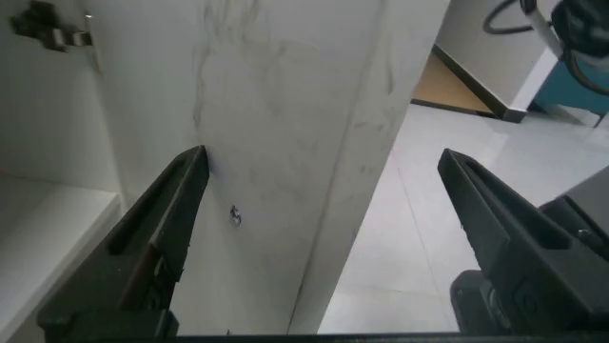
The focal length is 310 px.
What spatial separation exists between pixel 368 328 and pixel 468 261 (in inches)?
16.62

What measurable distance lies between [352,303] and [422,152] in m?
0.83

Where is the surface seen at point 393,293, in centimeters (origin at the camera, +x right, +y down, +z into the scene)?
(23.8, 30.1, 78.6)

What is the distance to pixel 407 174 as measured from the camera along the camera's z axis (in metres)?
1.20

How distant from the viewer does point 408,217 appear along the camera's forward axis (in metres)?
1.02

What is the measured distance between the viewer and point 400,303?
2.523ft

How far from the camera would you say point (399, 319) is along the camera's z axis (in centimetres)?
73.6

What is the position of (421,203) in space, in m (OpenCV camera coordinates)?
(0.425, 0.098, 1.085)

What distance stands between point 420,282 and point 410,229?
191mm

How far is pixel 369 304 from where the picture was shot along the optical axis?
0.75 m

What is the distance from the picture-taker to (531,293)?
7.3 cm

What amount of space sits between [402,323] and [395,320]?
2.0cm

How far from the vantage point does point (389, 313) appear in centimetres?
74.2

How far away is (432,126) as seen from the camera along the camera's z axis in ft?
5.10

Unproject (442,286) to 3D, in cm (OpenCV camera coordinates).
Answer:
(38.9, 30.1, 83.5)

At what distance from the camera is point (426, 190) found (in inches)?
45.28

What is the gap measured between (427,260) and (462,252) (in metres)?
0.14
